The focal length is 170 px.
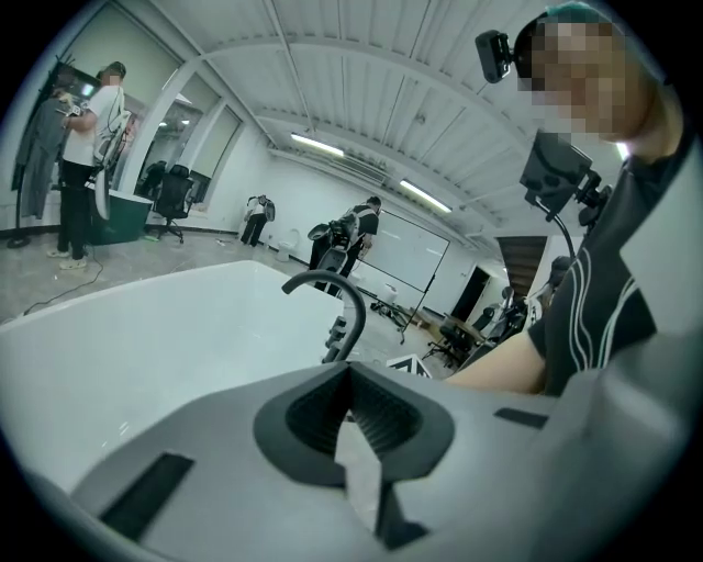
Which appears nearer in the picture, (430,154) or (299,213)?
(430,154)

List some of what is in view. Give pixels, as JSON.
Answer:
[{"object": "tub", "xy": [131, 329]}]

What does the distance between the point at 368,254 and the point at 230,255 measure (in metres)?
2.371

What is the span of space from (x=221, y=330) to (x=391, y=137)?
3133 millimetres

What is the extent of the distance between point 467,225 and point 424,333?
9.073 ft

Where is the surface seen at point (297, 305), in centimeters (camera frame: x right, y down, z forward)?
(-33.6, 16.0, 104.4)

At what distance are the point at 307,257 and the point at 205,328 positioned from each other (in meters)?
3.607

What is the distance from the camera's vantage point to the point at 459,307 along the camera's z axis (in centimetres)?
402.4

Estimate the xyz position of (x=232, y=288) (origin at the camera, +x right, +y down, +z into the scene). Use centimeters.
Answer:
(-67.1, 4.0, 84.1)

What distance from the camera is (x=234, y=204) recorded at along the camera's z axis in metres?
3.319

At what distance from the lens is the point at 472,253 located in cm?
399.3

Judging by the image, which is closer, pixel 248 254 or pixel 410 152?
pixel 410 152

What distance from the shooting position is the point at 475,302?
3.966 m

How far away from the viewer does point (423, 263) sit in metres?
2.306

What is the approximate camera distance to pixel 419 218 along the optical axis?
390.0cm

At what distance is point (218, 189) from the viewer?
2.634 metres

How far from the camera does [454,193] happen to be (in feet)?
7.989

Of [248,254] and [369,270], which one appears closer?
[248,254]
